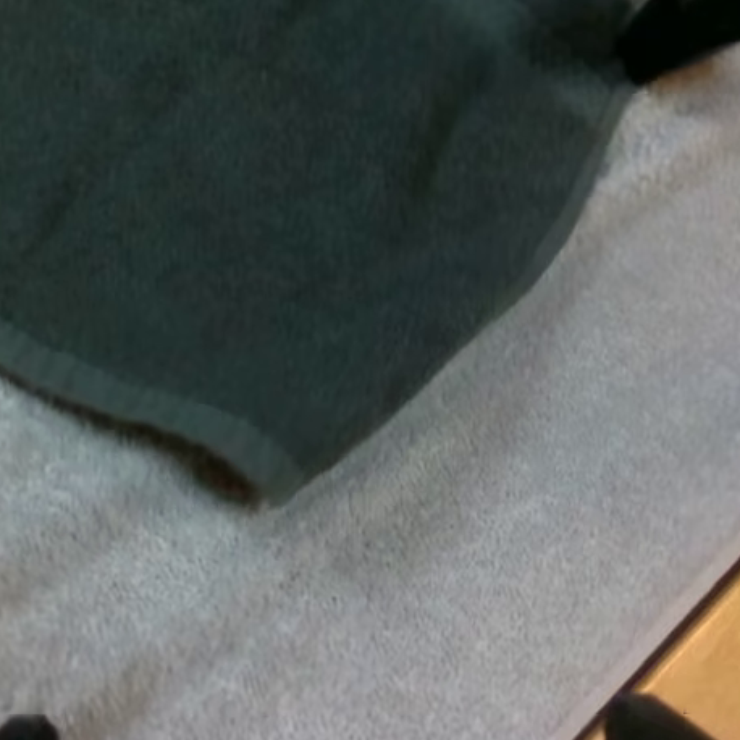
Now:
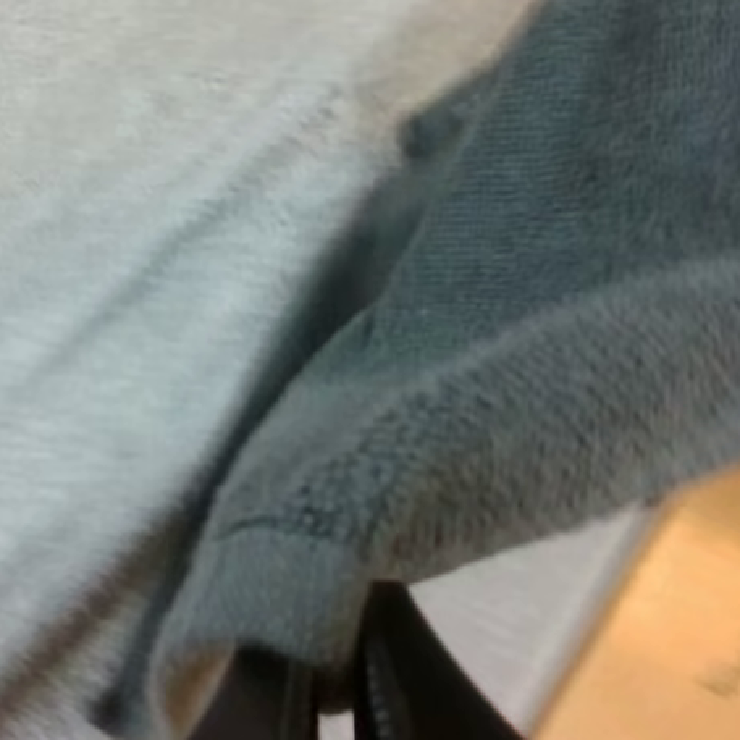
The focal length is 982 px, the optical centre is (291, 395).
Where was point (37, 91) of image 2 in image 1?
out of view
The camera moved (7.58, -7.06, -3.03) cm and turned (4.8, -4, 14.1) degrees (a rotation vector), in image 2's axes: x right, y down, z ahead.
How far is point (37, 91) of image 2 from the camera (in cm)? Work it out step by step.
Same point in image 1: out of view, so can't triangulate
Depth ~ 38.6 cm
